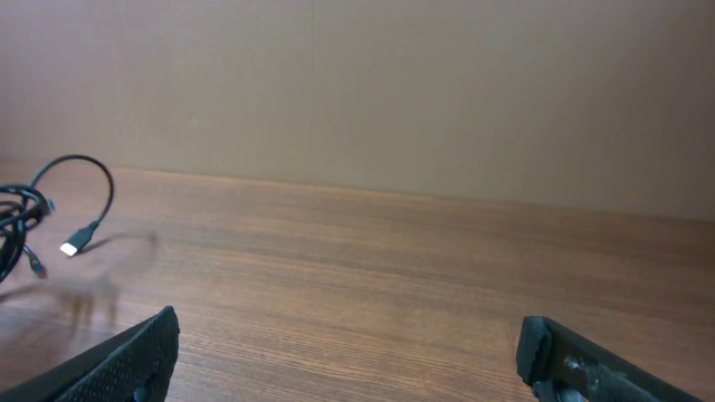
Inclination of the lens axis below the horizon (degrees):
26
